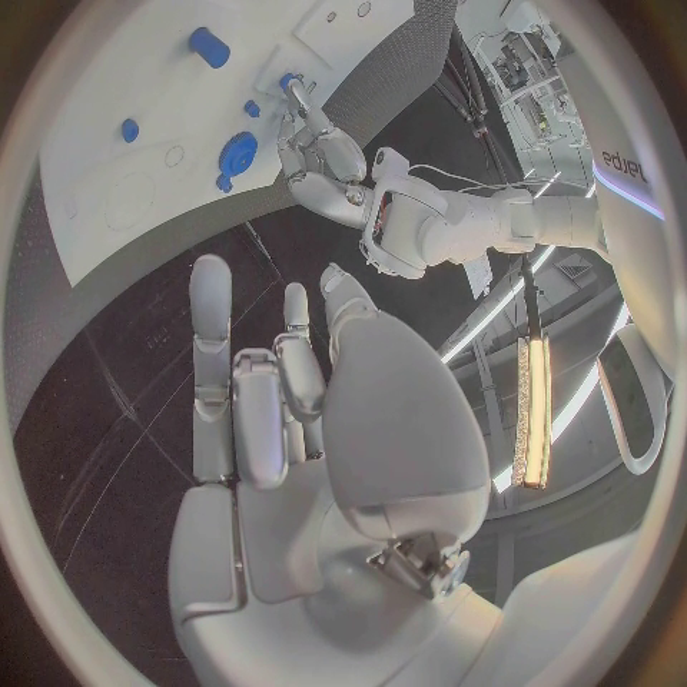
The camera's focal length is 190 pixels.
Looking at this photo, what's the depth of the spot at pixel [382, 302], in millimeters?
I'd estimate 1121mm.
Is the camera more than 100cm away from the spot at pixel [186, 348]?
No.
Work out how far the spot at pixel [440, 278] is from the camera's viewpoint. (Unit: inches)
That's 41in.
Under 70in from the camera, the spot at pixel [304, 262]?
Yes.
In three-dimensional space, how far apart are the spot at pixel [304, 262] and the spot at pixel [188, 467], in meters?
That's roughly 0.99m.
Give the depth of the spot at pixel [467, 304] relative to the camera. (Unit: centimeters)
Close to 110cm.
